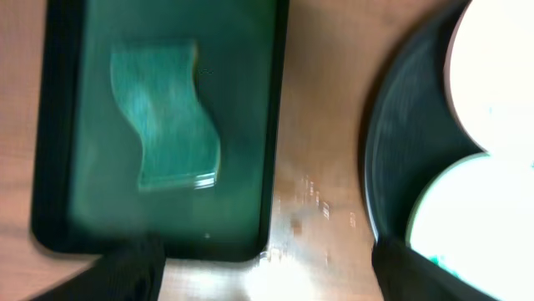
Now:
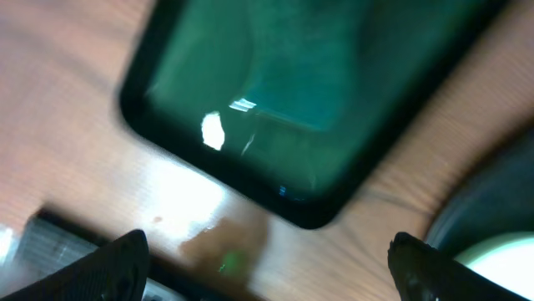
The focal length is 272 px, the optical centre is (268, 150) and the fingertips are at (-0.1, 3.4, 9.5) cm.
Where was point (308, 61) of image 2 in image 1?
[176, 128]
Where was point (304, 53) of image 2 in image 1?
[170, 125]
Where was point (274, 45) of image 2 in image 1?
[149, 128]
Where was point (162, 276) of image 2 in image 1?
out of view
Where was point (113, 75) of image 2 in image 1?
[25, 216]
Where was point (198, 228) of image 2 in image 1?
out of view
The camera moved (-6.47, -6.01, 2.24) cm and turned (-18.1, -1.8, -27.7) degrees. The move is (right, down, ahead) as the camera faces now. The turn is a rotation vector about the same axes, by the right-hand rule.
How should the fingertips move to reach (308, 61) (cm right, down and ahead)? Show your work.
Match in image 1: (176, 128)
Lens distortion: small
Without the rotation = (176, 128) rotated by (18.1, 1.8, 27.7) degrees = (221, -4)
Parallax in x = 221 - 308 = -87 px
Pixels from centre = 221 - 268 = -47 px
Depth = (focal length * move right - pixels from centre * move ahead) / parallax = (272 * (-6.47) - (-47) * 2.24) / (-87) = (-1759.84 - (-105.28)) / (-87) = -1654.56 / (-87) = 19.0 cm
Right of the camera = (x - centre x) * depth / focal length = (308 - 268) * 19.0 / 272 = 2.8 cm
Down from the camera = (y - centre y) * depth / focal length = (61 - 150) * 19.0 / 272 = -6.2 cm
From the fingertips = (right, down, depth) - fingertips = (2.8, -6.2, 19.0) - (-0.1, 3.4, 9.5) = (2.9, -9.6, 9.5) cm
Would closing now pinch that exact spot? no
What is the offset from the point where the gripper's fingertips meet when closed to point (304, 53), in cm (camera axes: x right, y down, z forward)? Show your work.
Match in image 1: (170, 125)
Lens distortion: small
Without the rotation = (170, 125) rotated by (18.1, 1.8, 27.7) degrees = (216, -10)
Parallax in x = 216 - 304 = -88 px
Pixels from centre = 216 - 268 = -52 px
Depth = (focal length * move right - pixels from centre * move ahead) / parallax = (272 * (-6.47) - (-52) * 2.24) / (-88) = (-1759.84 - (-116.48)) / (-88) = -1643.36 / (-88) = 18.7 cm
Right of the camera = (x - centre x) * depth / focal length = (304 - 268) * 18.7 / 272 = 2.5 cm
Down from the camera = (y - centre y) * depth / focal length = (53 - 150) * 18.7 / 272 = -6.7 cm
From the fingertips = (right, down, depth) - fingertips = (2.5, -6.7, 18.7) - (-0.1, 3.4, 9.5) = (2.6, -10.1, 9.2) cm
Would closing now pinch that exact spot? no
